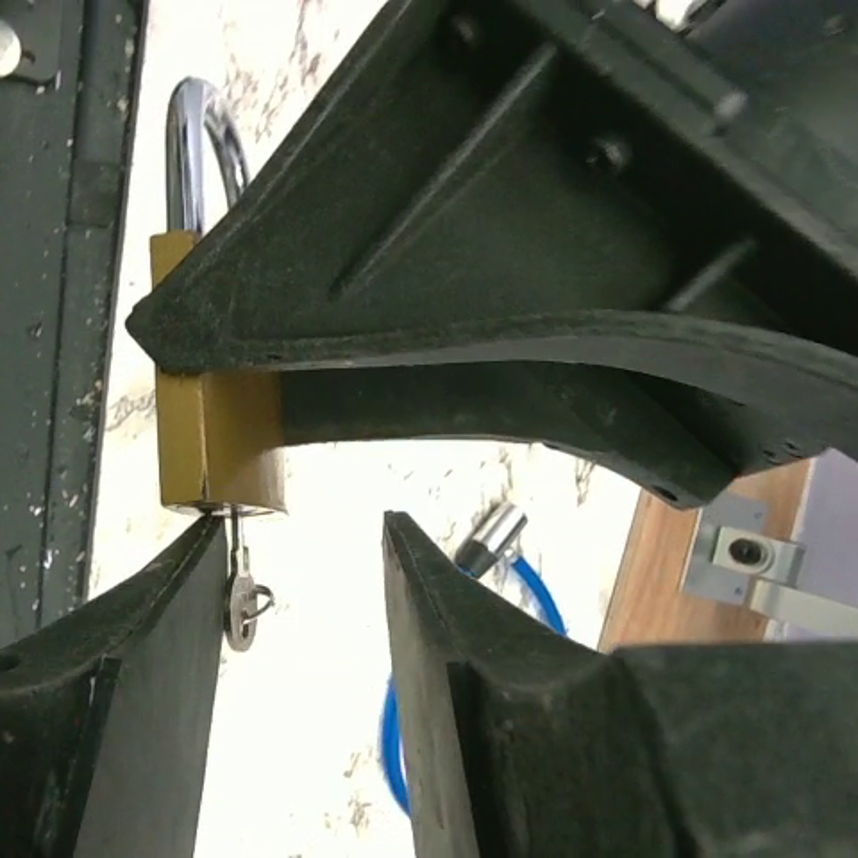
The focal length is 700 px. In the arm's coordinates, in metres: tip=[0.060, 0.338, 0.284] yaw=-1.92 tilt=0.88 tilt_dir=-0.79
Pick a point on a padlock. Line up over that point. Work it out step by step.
Padlock: at (217, 419)
Going straight down, the gripper lands at: (96, 430)
Error right in the image ≈ -0.022 m, after correcting for the viewing angle (in raw pixels, the point is right of the landing spot)
Error up in the image ≈ 0.024 m
Image right, in the arm's axes = (cos(yaw), sin(yaw)) = (cos(-1.92), sin(-1.92)) = (-0.342, -0.940)
Image up, in the arm's axes = (-sin(yaw), cos(yaw)) = (0.940, -0.342)
Move = error right * image right + error up * image up = -0.022 * (-0.342, -0.940) + 0.024 * (0.940, -0.342) = (0.030, 0.012) m
Goal = tip + move = (0.060, 0.338) + (0.030, 0.012) = (0.090, 0.350) m
Distance to move = sqrt(0.030^2 + 0.012^2) = 0.032 m
Already lined up (within 0.02 m)? 0.032 >= 0.02, so no
